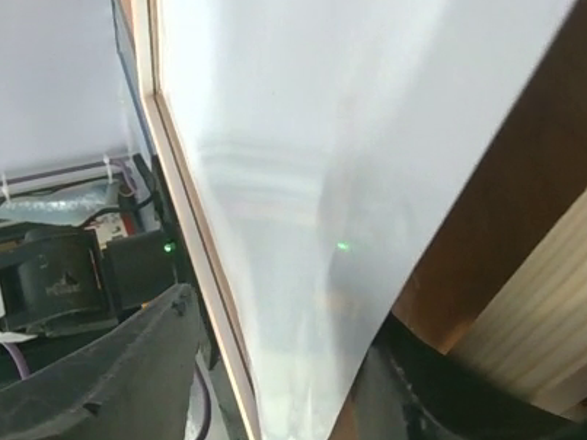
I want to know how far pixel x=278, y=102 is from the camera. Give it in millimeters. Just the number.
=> 221
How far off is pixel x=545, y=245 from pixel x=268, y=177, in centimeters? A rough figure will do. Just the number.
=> 18
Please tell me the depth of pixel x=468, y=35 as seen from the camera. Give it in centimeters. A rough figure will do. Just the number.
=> 11
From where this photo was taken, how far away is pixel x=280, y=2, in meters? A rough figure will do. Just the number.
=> 0.20
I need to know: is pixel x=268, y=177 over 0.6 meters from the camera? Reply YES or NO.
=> NO.
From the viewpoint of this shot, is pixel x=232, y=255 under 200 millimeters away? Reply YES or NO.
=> NO.
